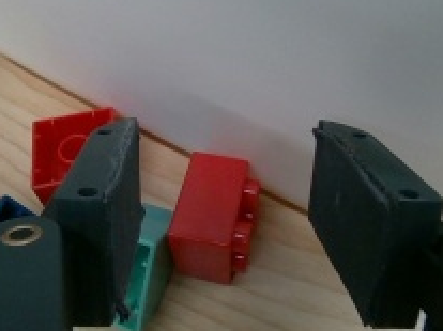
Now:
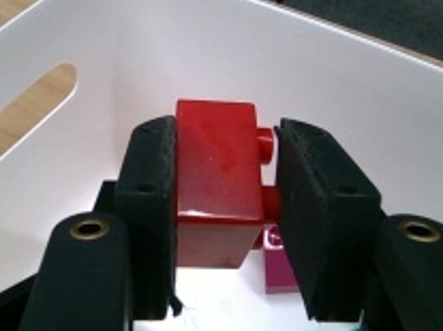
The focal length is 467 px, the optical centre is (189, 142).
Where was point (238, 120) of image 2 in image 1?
moved
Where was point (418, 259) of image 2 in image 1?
on the gripper
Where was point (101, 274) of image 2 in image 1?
on the gripper
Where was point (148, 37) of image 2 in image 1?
out of view
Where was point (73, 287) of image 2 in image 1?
on the gripper
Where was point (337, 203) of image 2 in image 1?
on the gripper
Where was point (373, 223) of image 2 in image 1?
on the gripper
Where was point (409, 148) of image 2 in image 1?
out of view
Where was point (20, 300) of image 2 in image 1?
on the gripper
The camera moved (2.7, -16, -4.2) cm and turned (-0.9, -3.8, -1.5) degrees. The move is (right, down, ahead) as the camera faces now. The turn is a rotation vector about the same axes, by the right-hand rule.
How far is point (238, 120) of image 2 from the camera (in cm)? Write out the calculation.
Same point in image 1: it moved, so can't triangulate
Depth by eye ≈ 11.6 cm
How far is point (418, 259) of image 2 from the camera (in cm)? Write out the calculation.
Same point in image 1: it moves with the camera, so can't triangulate
Depth by eye ≈ 6.4 cm
